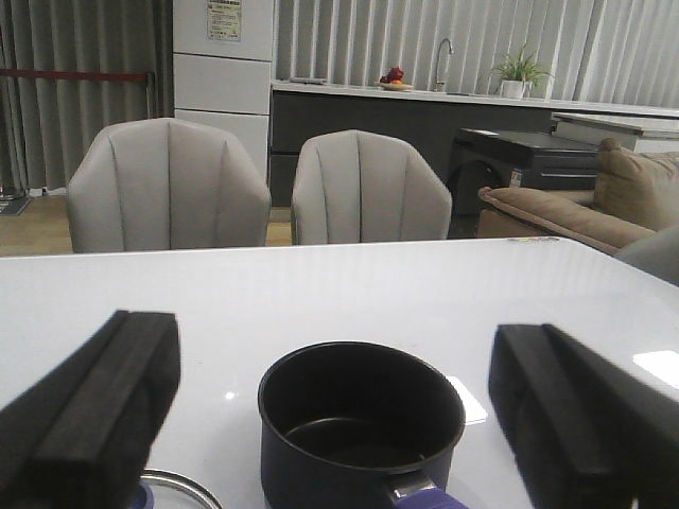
how about the surface at [624, 232], is it farther than 2 m from the camera
True or false?

false

how about the surface at [571, 196], is it farther than 3.2 m from the camera
True or false?

false

how about the surface at [259, 477], is it farther than 0.3 m from the camera
True or false?

true

how about the surface at [336, 356], is it farther than 0.7 m from the camera
True or false?

false

